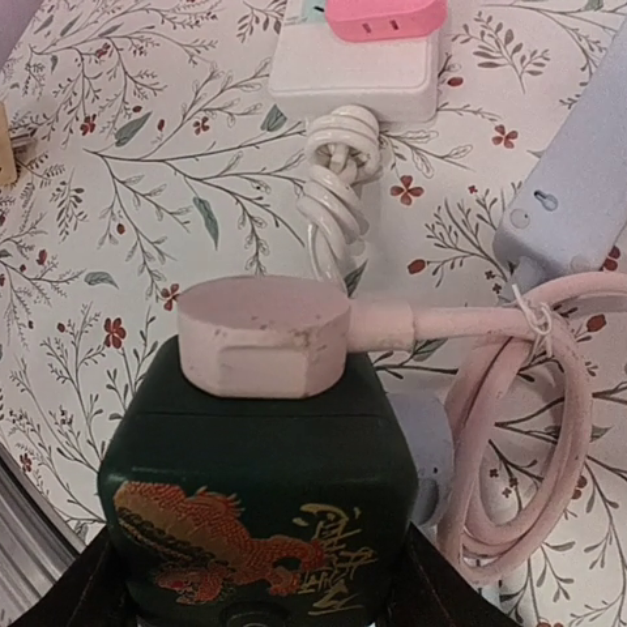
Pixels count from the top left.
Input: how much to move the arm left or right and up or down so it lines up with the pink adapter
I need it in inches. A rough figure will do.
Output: That's 2 inches to the right and 5 inches up.
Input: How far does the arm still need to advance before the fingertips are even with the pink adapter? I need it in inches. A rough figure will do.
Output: Still 5 inches.
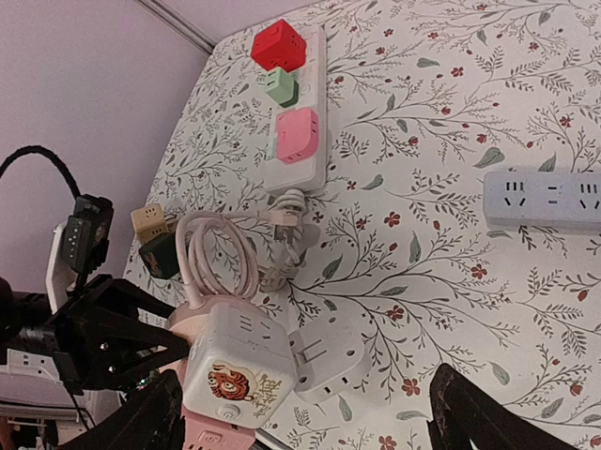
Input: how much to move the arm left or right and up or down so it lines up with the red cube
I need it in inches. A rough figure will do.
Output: That's 1 inch to the left and 6 inches up.
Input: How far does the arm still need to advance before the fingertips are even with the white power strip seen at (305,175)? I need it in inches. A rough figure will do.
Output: Still 12 inches.
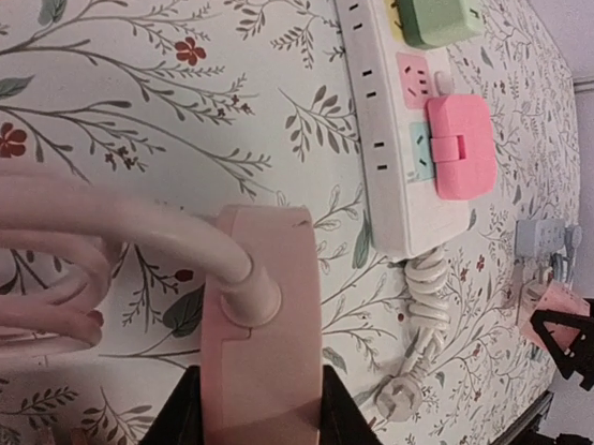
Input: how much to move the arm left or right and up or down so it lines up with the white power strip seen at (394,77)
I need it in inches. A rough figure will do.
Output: That's 3 inches to the right and 3 inches up.
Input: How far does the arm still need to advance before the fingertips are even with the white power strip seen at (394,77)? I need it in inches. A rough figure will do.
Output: Still 5 inches.
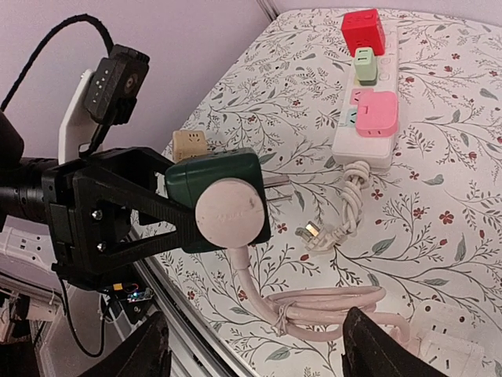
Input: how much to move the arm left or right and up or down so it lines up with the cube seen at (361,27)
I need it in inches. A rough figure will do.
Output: That's 7 inches to the right and 7 inches up.
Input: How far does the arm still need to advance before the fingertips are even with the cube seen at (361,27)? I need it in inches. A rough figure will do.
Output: Still 13 inches.
